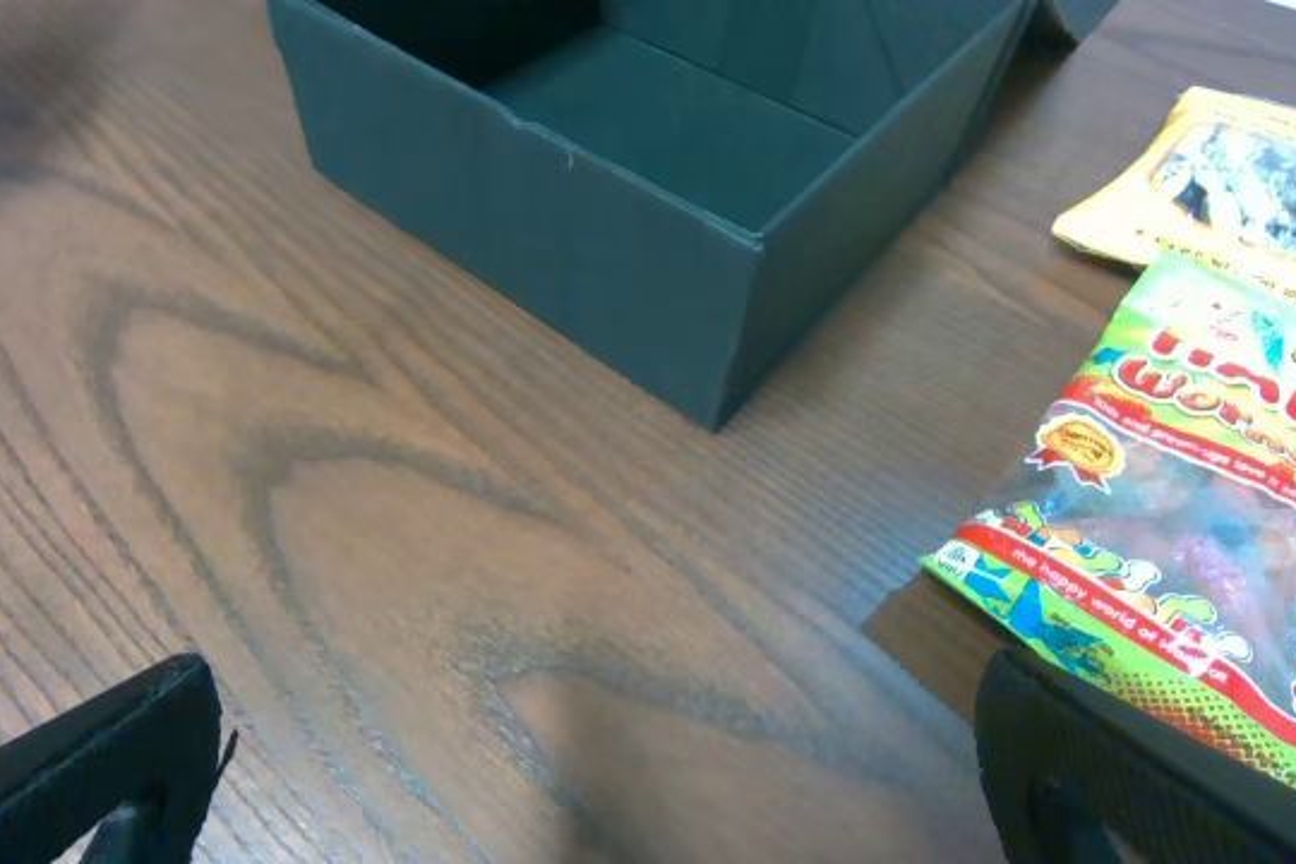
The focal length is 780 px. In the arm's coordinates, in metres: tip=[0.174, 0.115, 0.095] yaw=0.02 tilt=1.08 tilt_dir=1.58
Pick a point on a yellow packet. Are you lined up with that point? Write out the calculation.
Yellow packet: pixel (1234, 195)
Going straight down, the gripper lands at: (577, 862)
Offset right in the image ≈ 0.249 m
Offset up in the image ≈ 0.221 m
Image right, in the arm's axes = (cos(yaw), sin(yaw)) = (cos(0.02), sin(0.02)) = (1.000, 0.020)
Image up, in the arm's axes = (-sin(yaw), cos(yaw)) = (-0.020, 1.000)
Move = offset right × image right + offset up × image up = 0.249 × (1.000, 0.020) + 0.221 × (-0.020, 1.000) = (0.245, 0.226) m
New position = tip + move = (0.174, 0.115) + (0.245, 0.226) = (0.419, 0.341) m
Length of the move = √(0.245² + 0.226²) = 0.333 m
Lined up (within 0.02 m)? 0.333 ≥ 0.02, so no
